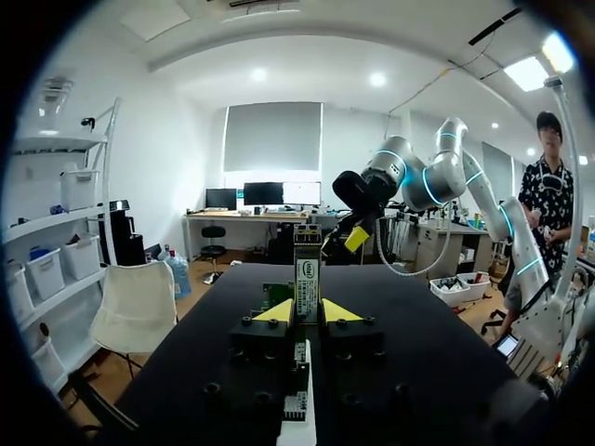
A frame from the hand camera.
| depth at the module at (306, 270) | 11.6 cm. |
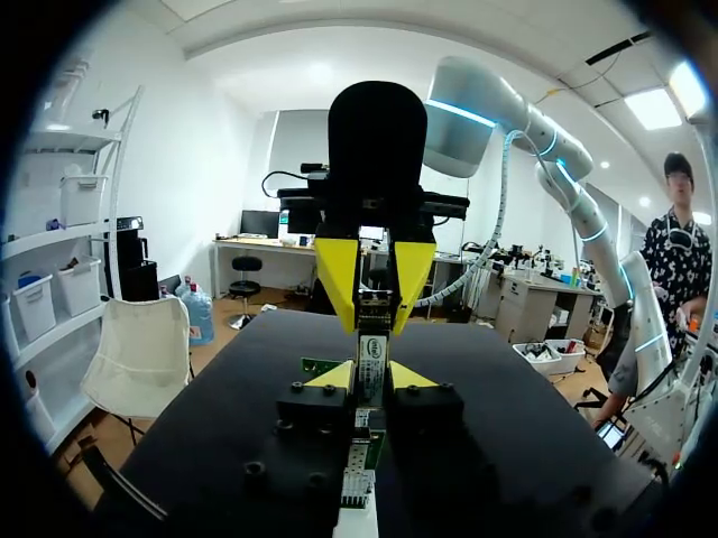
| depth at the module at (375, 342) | 10.0 cm. |
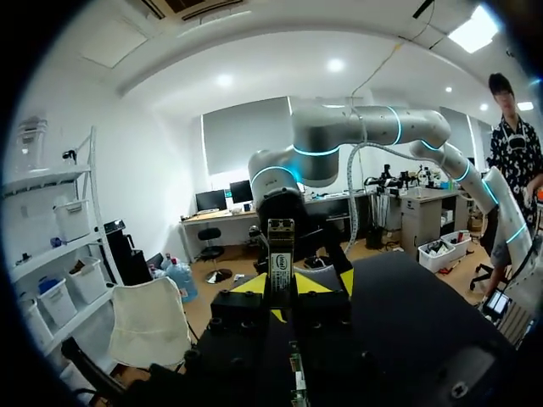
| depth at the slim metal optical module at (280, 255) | 10.4 cm. |
